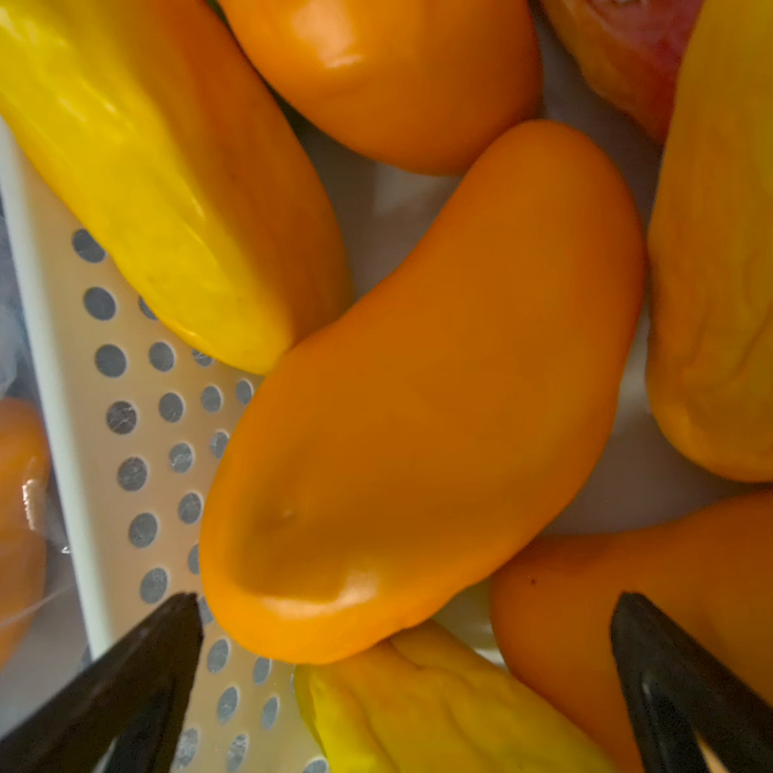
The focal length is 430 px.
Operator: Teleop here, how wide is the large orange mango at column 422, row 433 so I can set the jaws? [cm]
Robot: 6.8
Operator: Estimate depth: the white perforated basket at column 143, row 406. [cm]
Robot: 12.1
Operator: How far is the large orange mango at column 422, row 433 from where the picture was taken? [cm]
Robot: 9.5
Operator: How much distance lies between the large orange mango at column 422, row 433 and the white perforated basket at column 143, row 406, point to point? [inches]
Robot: 3.2
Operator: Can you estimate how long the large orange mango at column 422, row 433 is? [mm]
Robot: 131
